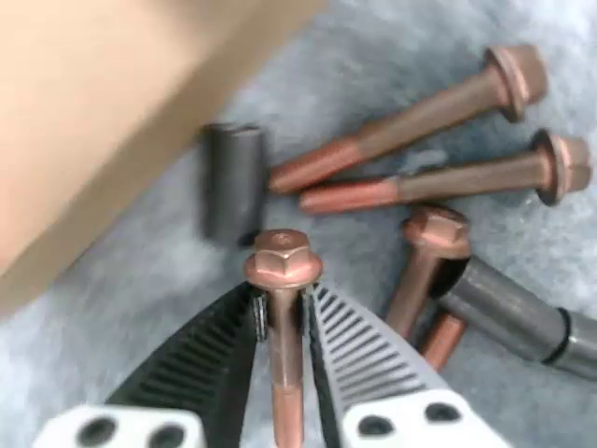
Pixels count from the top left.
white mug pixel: Not in the image.
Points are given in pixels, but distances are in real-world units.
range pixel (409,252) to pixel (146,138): 81 mm.
